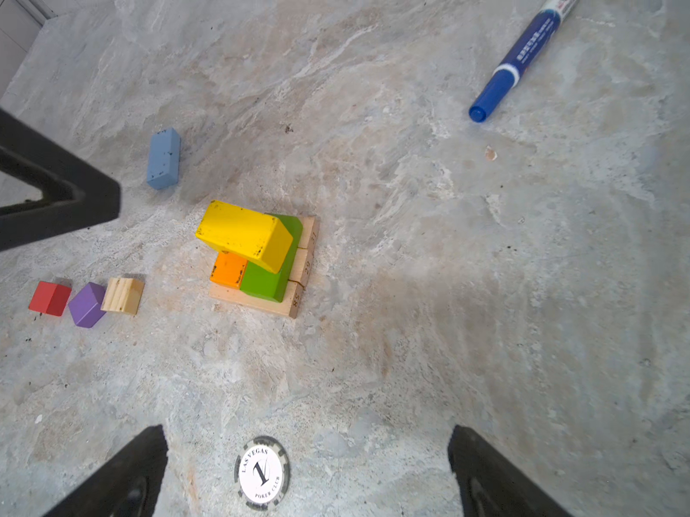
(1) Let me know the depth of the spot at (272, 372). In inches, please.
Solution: 8.2
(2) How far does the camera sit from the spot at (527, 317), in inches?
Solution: 7.7
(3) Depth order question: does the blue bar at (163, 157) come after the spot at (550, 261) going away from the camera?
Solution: Yes.
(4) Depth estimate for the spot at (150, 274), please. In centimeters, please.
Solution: 26.0
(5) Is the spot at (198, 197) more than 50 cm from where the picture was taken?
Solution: No.
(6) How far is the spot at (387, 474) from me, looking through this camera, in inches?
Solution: 6.9
